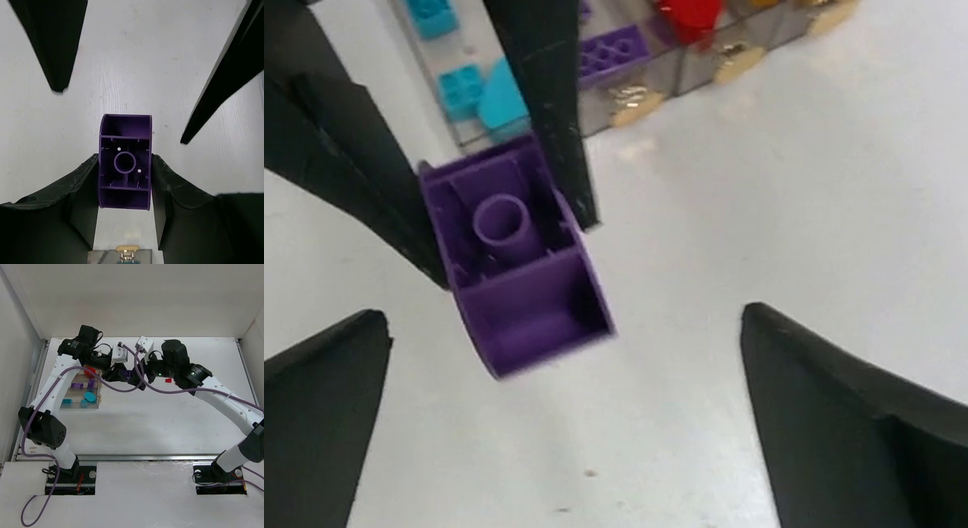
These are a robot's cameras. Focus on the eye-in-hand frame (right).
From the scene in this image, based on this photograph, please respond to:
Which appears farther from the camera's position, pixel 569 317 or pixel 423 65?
pixel 423 65

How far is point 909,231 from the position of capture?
1.460 feet

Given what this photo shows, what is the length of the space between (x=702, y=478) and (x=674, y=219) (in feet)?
0.558

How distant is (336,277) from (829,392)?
0.408 m

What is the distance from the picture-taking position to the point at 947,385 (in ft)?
1.368

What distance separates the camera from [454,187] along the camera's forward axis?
0.535 feet

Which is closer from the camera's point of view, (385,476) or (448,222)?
(448,222)

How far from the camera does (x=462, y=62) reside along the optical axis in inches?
18.95

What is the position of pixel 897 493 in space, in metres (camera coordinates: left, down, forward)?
(-0.033, 0.027, 0.078)

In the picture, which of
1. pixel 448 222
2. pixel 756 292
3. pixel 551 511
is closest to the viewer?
pixel 448 222

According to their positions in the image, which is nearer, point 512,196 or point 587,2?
point 512,196

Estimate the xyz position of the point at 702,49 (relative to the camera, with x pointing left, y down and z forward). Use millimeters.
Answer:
(-58, -144, 427)

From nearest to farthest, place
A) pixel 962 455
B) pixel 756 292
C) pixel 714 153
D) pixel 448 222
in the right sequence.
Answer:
pixel 962 455, pixel 448 222, pixel 756 292, pixel 714 153

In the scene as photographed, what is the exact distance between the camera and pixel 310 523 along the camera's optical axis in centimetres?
10.6

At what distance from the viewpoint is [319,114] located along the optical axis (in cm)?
11.5

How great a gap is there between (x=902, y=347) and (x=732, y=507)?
15.1 centimetres

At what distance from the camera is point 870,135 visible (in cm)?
46.6

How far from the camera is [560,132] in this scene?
14.4 cm

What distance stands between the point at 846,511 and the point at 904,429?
0.020m

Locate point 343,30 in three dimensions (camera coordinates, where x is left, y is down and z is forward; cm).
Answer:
(21.8, -18.8, 49.3)

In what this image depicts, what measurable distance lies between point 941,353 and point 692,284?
16.5cm

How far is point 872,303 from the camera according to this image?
1.415 feet

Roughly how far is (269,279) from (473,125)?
18.0cm
